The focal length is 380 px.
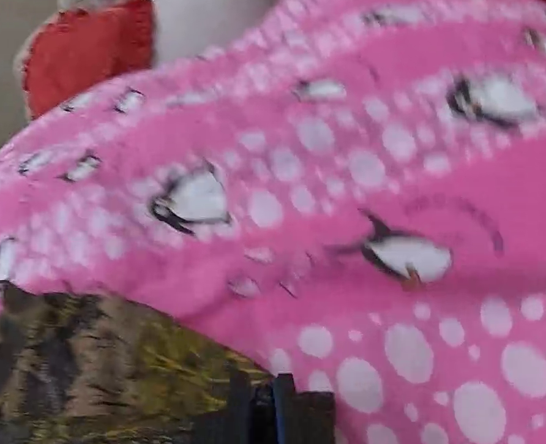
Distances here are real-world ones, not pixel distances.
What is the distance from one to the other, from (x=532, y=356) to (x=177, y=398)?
0.144 meters

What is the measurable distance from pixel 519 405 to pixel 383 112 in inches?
6.22

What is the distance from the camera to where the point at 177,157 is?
0.800ft

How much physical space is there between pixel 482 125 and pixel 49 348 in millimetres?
268

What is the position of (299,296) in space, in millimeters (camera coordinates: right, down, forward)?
(12, 32, 162)

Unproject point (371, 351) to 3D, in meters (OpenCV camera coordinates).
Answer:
(0.039, 0.049, 0.135)

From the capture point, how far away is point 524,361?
0.104m

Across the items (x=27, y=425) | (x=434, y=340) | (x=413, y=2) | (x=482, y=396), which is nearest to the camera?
(x=482, y=396)

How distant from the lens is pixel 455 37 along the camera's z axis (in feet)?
0.707

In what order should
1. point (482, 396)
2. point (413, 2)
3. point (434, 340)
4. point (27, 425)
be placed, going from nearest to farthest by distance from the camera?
point (482, 396) → point (434, 340) → point (27, 425) → point (413, 2)

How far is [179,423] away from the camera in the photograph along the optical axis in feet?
0.441

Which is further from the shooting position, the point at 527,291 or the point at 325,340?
the point at 325,340

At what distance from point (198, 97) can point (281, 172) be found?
138 mm

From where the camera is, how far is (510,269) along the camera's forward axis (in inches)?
4.89

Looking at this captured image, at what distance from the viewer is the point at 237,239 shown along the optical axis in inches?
7.99

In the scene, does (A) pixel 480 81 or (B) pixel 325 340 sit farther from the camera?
(A) pixel 480 81

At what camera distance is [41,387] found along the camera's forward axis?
0.168 m

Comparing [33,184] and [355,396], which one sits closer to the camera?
[355,396]

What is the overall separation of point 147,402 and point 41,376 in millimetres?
84

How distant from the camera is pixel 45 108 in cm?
73.7

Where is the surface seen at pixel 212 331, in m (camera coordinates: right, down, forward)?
(-0.028, 0.050, 0.164)

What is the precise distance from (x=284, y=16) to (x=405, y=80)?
0.245 m

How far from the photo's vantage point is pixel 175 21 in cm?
65.7
